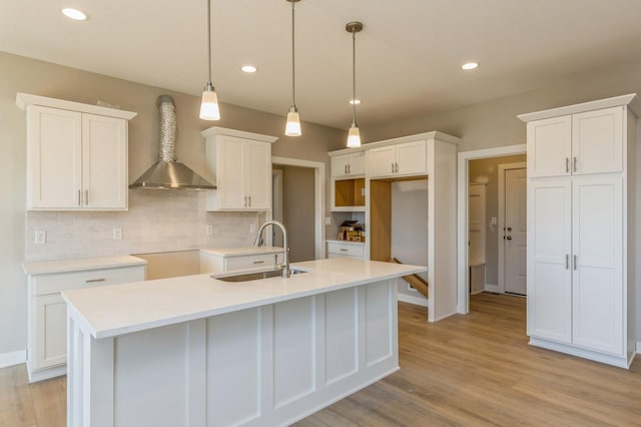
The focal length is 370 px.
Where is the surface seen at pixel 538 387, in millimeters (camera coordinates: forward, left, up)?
(2771, -1645, -1312)

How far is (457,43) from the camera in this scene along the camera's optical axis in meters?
2.98

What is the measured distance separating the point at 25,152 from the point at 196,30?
1.91 meters

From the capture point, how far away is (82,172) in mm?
3229

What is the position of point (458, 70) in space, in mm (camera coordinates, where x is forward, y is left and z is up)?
(3553, -1333, 1382)

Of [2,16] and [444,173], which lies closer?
[2,16]

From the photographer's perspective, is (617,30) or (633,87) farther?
(633,87)

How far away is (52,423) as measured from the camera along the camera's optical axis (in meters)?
2.32

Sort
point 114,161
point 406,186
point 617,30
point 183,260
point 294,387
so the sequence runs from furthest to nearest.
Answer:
point 406,186
point 183,260
point 114,161
point 617,30
point 294,387

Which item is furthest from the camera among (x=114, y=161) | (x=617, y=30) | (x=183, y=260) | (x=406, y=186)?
(x=406, y=186)

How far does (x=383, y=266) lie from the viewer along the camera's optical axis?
3027 millimetres

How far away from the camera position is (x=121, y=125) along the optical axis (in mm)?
3441

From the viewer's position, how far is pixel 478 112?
15.1ft

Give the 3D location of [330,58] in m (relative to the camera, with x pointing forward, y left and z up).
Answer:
(3.26, -0.08, 1.38)

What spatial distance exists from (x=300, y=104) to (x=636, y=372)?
13.9 feet

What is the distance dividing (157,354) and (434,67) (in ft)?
10.7

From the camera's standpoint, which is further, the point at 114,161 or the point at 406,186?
the point at 406,186

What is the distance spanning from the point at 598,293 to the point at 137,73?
4697 millimetres

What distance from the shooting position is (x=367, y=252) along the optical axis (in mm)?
5203

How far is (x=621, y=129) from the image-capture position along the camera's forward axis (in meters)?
3.04

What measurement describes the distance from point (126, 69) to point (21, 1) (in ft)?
3.66

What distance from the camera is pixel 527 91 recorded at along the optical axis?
4148 mm

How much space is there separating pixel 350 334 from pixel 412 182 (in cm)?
314
